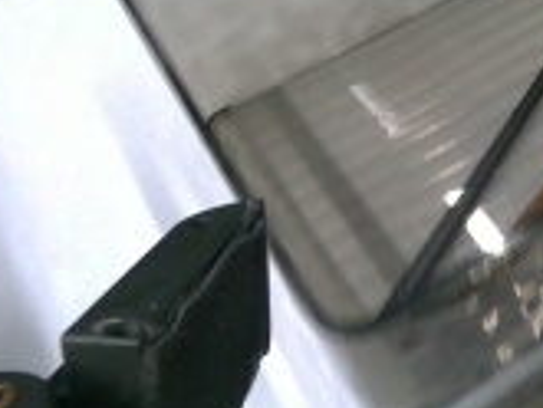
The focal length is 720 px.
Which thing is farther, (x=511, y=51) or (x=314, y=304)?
(x=511, y=51)

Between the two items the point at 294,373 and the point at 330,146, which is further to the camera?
the point at 330,146

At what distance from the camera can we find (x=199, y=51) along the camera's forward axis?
0.896 feet

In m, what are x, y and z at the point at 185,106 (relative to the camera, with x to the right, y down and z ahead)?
(-0.021, -0.026, 0.198)

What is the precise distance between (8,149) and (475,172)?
189mm

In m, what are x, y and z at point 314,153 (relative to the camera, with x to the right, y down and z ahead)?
(0.017, -0.019, 0.275)

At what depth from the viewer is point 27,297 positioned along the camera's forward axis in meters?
0.275

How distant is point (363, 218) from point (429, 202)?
0.024 m

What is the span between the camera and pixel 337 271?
244 millimetres

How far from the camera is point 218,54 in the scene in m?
0.277

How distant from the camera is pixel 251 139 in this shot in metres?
0.286

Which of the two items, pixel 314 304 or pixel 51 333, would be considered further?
pixel 51 333

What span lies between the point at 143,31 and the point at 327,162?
85mm

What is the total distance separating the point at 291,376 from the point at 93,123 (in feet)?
0.477

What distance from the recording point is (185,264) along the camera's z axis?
0.260 ft

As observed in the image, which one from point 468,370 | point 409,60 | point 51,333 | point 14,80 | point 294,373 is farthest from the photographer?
point 14,80

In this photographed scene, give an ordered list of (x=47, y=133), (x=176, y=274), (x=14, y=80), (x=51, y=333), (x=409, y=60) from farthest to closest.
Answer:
(x=14, y=80) → (x=47, y=133) → (x=409, y=60) → (x=51, y=333) → (x=176, y=274)

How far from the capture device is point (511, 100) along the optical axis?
0.263 meters

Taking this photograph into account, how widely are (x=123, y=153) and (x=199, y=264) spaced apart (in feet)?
0.753

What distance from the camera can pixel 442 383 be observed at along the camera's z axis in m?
0.187

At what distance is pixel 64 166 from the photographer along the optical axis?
30.6 centimetres

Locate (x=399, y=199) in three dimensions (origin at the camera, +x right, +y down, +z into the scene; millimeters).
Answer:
(46, -2, 253)

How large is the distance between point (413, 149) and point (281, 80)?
2.59 inches
